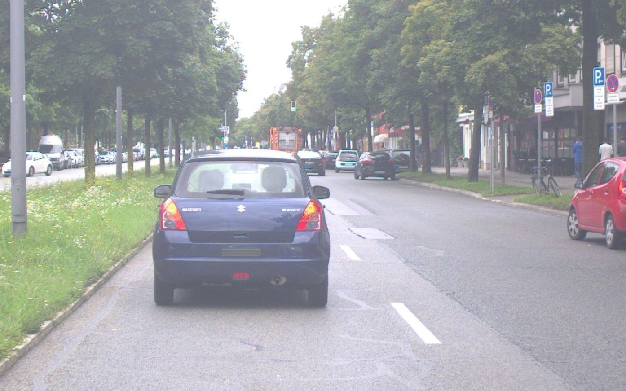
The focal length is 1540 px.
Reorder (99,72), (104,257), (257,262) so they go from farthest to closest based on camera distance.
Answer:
1. (99,72)
2. (104,257)
3. (257,262)

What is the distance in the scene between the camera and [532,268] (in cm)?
2026

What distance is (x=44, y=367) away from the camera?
414 inches

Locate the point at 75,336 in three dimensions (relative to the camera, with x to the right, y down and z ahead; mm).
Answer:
(-1897, 1121, 12251)

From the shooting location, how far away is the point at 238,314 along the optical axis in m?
14.0

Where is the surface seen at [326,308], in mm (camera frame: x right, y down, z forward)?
(123, 1026, 14146)

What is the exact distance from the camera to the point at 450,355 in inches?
450

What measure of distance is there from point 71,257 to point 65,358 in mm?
5459

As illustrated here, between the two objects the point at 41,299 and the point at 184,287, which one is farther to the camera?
the point at 184,287

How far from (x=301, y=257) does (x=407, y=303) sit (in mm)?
2043

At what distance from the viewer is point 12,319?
38.0 ft

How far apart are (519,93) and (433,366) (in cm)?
4110

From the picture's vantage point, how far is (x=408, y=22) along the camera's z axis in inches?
2631

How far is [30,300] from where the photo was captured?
12.3m

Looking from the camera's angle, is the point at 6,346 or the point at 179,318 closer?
the point at 6,346

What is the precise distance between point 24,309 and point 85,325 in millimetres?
1066

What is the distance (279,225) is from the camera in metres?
13.8

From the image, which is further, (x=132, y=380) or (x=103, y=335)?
(x=103, y=335)

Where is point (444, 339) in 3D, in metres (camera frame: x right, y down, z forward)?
(1.05, 1.14, 12.42)

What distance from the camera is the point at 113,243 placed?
747 inches

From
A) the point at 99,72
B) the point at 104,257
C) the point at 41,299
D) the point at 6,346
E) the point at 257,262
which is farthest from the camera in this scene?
the point at 99,72

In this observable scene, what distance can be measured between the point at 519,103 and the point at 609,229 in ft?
85.7

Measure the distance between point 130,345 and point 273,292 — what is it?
9.31 feet
